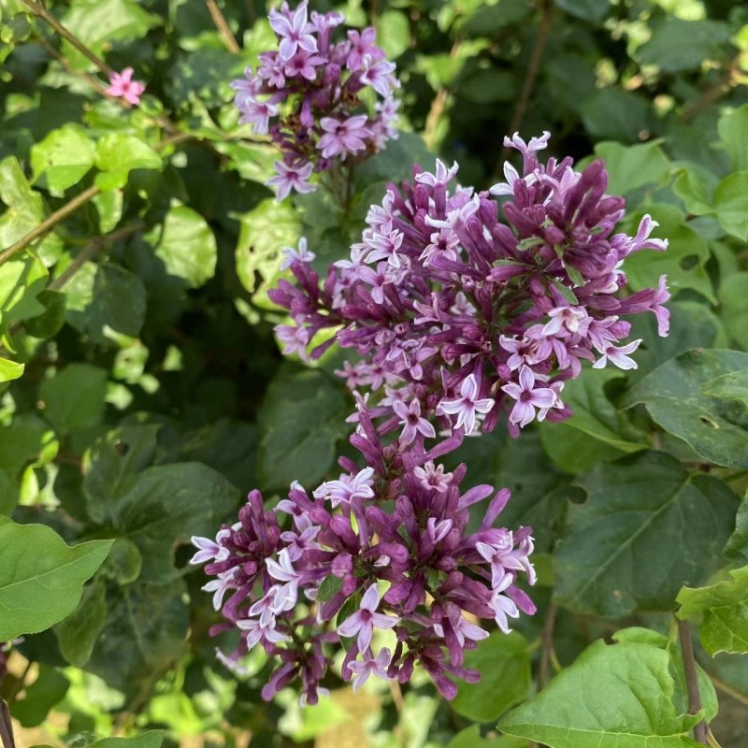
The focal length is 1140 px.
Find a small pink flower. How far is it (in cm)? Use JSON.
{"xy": [366, 620], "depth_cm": 21.5}
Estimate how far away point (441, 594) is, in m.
0.22
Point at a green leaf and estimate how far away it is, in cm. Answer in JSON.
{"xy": [640, 536], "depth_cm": 27.2}
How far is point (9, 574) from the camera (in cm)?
22.1
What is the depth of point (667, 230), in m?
0.29
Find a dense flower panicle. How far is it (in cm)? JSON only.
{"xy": [417, 409], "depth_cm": 23.2}
